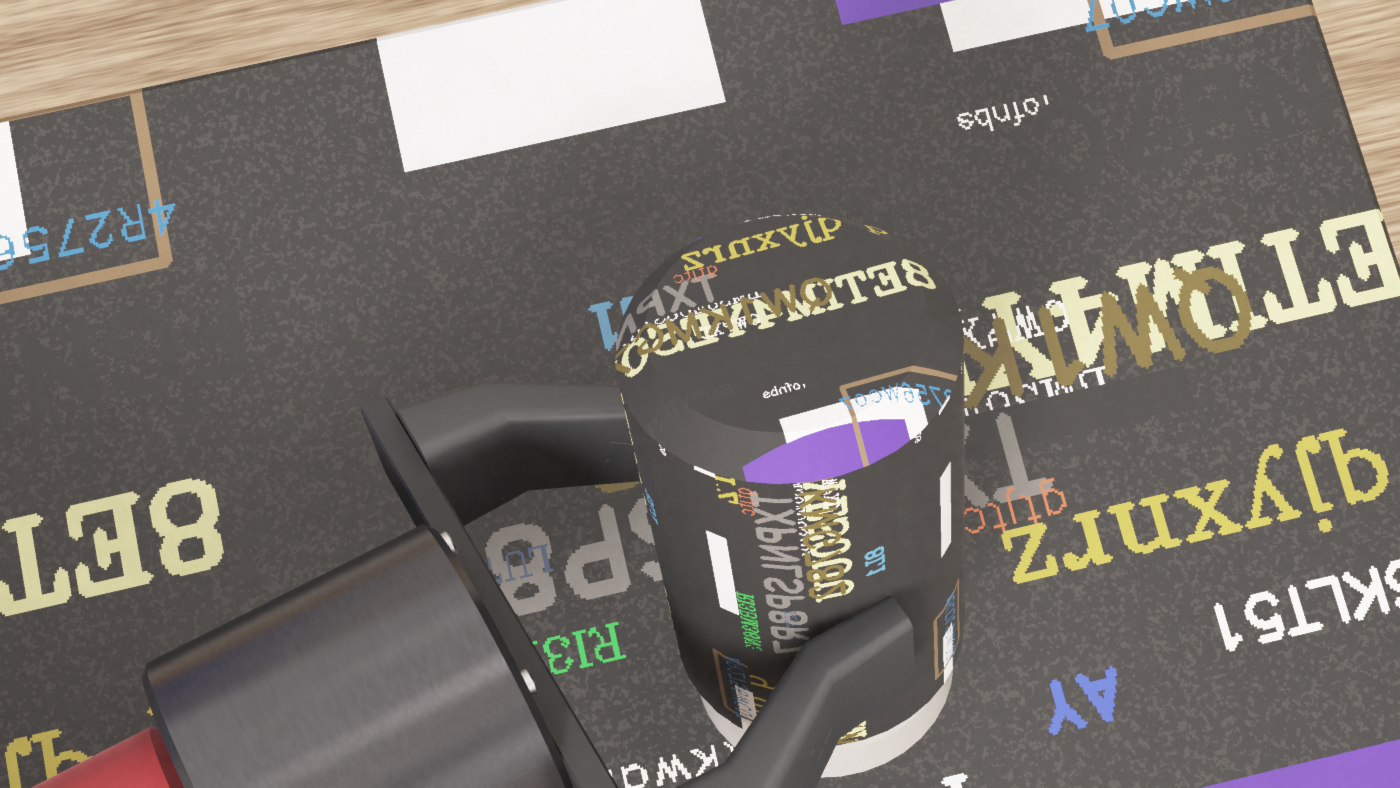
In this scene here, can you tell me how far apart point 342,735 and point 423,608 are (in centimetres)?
2.6

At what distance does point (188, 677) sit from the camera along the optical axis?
33.6cm

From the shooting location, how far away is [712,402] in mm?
325

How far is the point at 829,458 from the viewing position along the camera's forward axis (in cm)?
32.0

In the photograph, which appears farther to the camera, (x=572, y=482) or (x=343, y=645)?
(x=572, y=482)

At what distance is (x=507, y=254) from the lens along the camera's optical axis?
503 millimetres

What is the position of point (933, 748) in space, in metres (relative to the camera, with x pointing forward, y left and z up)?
(0.476, -0.057, -0.086)

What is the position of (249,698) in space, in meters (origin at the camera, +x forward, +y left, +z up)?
(0.330, 0.076, -0.051)

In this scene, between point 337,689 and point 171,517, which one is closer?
point 337,689

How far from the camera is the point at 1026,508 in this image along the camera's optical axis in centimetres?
48.9

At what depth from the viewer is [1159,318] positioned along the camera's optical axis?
501mm

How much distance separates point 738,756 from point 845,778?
0.479 ft

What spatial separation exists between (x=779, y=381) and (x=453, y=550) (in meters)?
0.072

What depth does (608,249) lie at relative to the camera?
1.652 ft

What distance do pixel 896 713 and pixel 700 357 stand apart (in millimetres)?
98

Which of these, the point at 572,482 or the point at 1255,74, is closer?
the point at 572,482

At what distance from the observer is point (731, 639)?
36.7 centimetres

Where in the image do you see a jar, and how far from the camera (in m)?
[801, 457], 0.319 m
